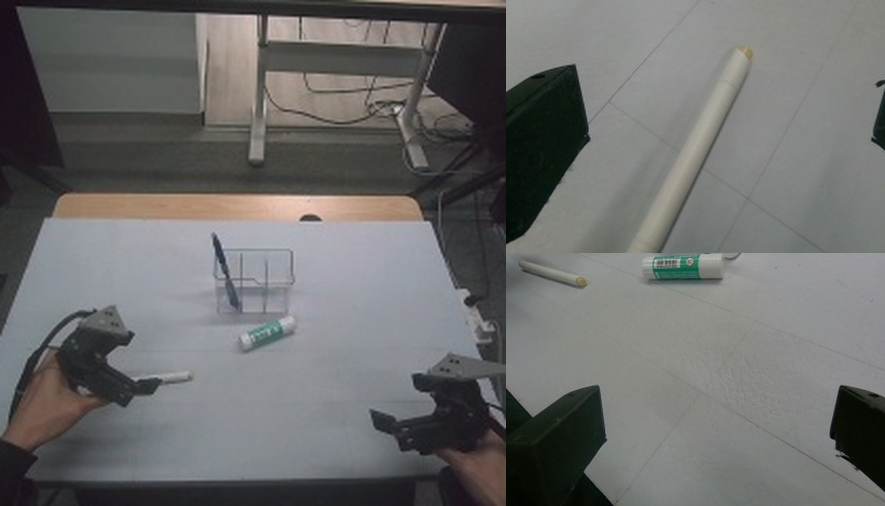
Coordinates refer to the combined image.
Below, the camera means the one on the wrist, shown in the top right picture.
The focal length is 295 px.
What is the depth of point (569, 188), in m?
0.143
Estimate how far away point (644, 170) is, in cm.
15.1
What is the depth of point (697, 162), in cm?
14.9
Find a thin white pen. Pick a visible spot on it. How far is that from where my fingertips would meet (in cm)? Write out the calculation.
Where the fingertips would meet: pixel (723, 91), depth ≈ 10.8 cm
Thin white pen: pixel (694, 156), depth ≈ 14.8 cm
Forward = object depth - fingertip depth = 14.8 - 10.8 = 4.0 cm
Right of the fingertips ≈ -1.3 cm
Down from the fingertips ≈ 3.1 cm
Distance = √(forward² + right² + down²) = √(4.0² + (-1.3)² + 3.1²) = 5.2 cm
